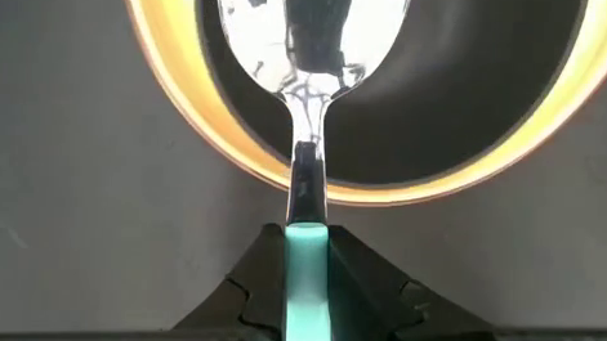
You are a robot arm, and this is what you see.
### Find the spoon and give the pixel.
(307,17)

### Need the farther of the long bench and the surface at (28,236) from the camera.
not in view

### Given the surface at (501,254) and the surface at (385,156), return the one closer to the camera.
surface at (385,156)

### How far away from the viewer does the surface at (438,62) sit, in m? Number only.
0.21

